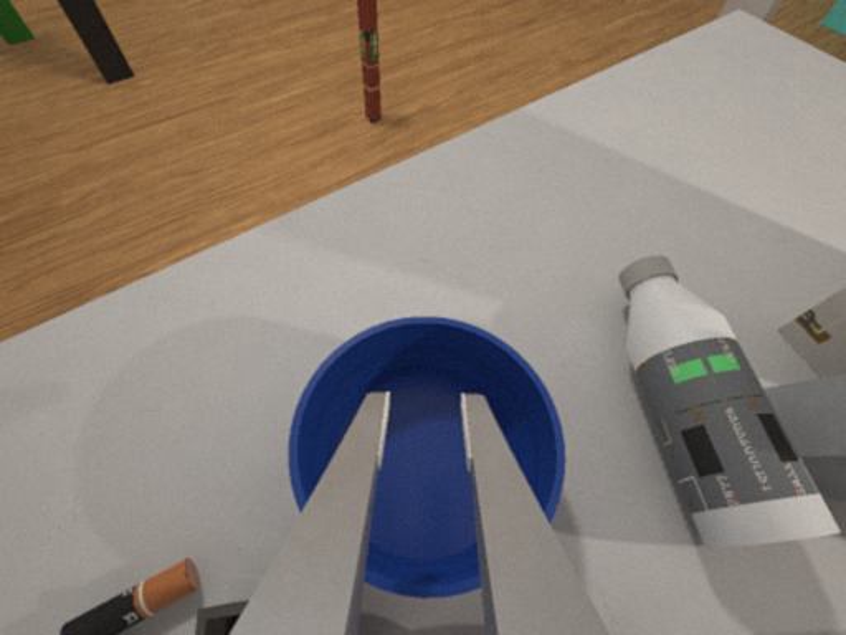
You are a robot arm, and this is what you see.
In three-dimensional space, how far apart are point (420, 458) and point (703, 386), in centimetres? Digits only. 14.2
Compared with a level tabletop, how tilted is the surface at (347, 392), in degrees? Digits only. 71
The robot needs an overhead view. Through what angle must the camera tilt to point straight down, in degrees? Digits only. 30
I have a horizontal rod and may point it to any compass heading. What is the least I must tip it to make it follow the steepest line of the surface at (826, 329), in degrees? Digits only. 90
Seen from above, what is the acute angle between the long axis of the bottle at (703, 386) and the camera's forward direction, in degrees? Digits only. 12
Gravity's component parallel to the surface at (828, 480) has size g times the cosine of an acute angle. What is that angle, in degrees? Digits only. 0
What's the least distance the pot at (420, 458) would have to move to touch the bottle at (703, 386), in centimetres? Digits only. 6.5
